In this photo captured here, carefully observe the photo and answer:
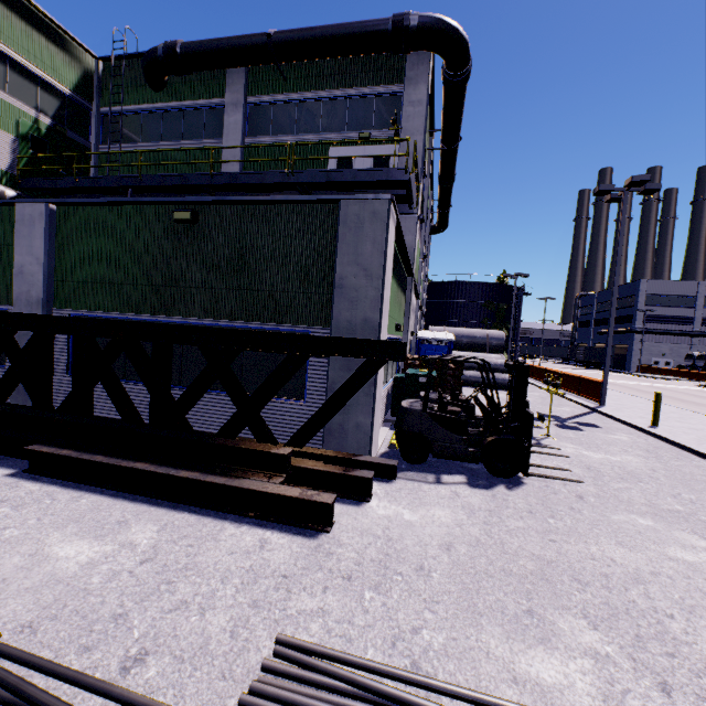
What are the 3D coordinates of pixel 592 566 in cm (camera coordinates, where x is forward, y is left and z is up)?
(419, -285, -253)

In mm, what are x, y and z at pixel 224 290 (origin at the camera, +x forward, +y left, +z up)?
(7512, 2735, 1326)

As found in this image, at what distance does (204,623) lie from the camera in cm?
298

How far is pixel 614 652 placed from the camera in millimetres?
3000

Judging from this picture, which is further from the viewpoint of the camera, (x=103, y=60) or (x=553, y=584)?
(x=103, y=60)

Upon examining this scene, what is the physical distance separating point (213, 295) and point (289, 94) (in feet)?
41.8

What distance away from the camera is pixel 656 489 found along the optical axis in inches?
268

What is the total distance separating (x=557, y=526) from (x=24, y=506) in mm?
7216

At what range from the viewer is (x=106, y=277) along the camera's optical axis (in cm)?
815

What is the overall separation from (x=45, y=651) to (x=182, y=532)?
165 centimetres

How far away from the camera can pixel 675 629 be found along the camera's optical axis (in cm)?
331

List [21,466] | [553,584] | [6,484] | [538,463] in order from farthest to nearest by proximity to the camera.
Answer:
[538,463] → [21,466] → [6,484] → [553,584]

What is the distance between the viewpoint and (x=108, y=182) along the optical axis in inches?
537

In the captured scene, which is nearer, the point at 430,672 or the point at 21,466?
the point at 430,672

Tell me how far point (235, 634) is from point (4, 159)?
19.8 m

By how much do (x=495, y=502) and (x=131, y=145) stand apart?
2147 cm

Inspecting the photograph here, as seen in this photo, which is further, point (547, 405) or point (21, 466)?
point (547, 405)

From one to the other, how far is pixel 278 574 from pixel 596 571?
143 inches

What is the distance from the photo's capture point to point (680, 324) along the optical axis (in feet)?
185

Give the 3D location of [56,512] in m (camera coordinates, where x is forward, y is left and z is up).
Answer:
(4.49, 3.77, -2.03)

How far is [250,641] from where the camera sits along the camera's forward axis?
2.85 metres

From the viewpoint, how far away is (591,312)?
73750 millimetres

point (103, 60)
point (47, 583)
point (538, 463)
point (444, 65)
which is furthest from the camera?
point (103, 60)
